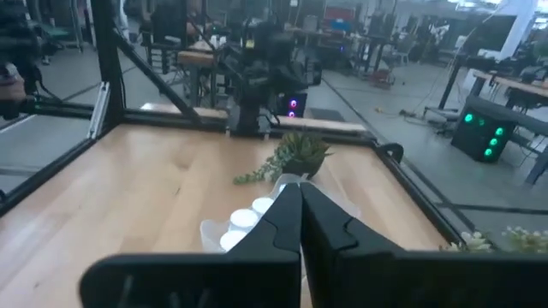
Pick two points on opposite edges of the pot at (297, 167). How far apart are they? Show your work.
True size: about 7.8 cm
Edges: (282, 170), (319, 168)
Size in the image = sqrt((319 - 282)^2 + (170 - 168)^2) = 37 px
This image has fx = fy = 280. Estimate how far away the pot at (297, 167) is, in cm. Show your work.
Distance = focal length * true size / size in the image = 280 * 7.8 / 37 = 59.0 cm
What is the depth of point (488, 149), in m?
3.11
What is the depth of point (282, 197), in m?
0.09
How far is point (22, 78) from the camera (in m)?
0.64
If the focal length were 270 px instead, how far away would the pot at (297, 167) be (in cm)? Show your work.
Distance = focal length * true size / size in the image = 270 * 7.8 / 37 = 56.9 cm
